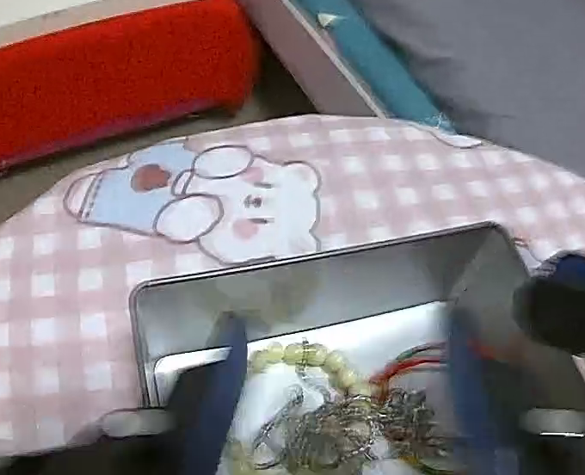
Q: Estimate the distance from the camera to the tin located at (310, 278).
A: I'd say 19.2cm.
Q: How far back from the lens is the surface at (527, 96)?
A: 70.4cm, roughly.
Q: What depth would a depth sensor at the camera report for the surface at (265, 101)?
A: I'd say 130.6cm.
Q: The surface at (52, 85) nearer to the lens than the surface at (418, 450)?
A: no
